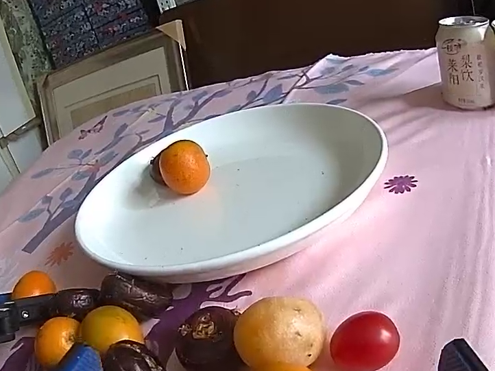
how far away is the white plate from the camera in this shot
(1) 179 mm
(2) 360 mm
(2) 360 mm
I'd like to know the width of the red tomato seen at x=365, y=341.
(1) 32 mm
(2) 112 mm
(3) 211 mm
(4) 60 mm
(1) 32 mm
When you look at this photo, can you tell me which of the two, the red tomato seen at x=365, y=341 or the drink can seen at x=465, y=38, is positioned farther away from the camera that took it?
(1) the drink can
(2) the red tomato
(1) the drink can
